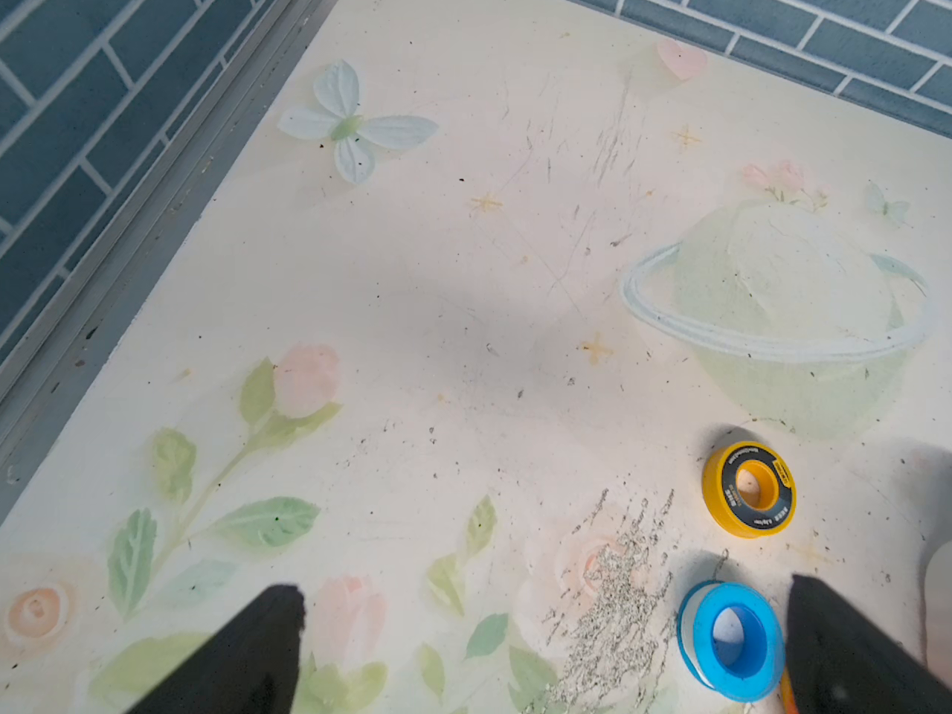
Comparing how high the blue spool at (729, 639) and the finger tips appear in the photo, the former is lower.
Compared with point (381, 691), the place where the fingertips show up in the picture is higher.
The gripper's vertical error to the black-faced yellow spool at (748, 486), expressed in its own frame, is 16.3 centimeters down.
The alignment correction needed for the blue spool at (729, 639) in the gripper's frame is 11.3 centimeters to the right and 21.2 centimeters down.
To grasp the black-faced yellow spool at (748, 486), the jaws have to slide right.
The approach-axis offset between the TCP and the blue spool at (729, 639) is 11.9 centimeters.
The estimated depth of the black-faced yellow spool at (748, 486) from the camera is 33.2 centimeters.
